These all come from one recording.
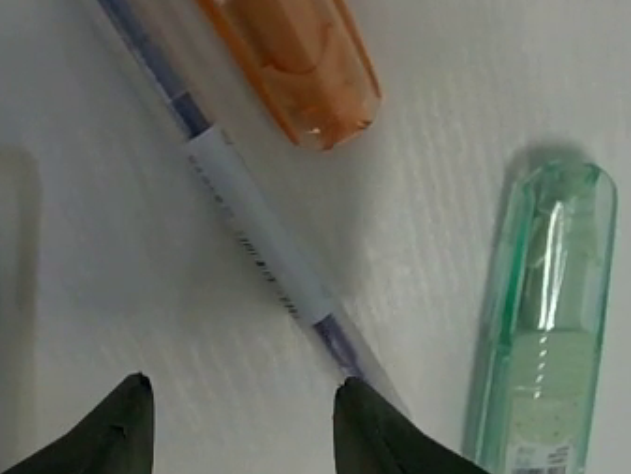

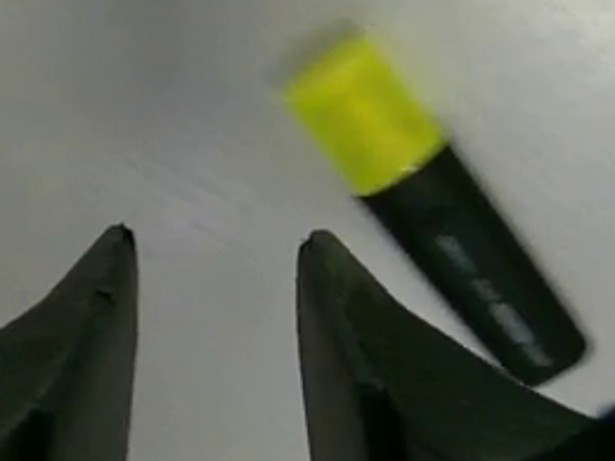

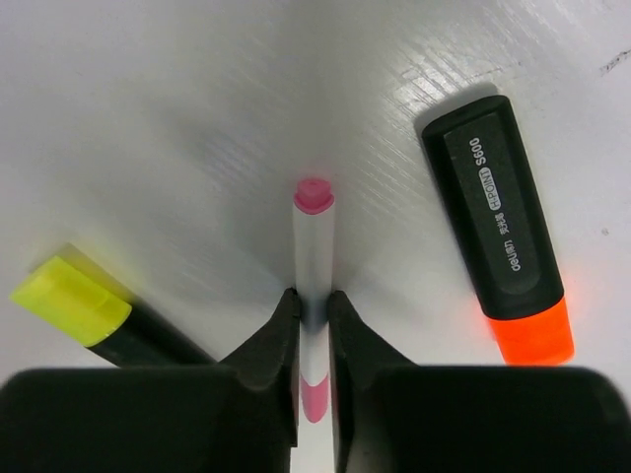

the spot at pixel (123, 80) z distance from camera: 10.4 cm
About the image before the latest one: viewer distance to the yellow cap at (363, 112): 22.1 cm
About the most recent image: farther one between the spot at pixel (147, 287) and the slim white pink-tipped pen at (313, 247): The spot at pixel (147, 287)
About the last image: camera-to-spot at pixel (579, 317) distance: 15.1 cm
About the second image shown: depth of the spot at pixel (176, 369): 27.1 cm
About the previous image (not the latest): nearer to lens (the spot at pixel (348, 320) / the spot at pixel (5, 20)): The spot at pixel (348, 320)
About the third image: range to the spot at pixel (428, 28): 9.6 cm
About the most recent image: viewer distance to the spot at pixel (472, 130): 10.1 cm
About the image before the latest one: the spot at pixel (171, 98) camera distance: 23.6 cm
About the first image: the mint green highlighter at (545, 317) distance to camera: 16.5 cm
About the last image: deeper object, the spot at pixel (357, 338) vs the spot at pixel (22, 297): The spot at pixel (22, 297)
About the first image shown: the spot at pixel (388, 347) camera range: 17.5 cm
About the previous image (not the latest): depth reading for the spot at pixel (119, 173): 24.5 cm
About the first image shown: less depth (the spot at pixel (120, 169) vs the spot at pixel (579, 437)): The spot at pixel (120, 169)
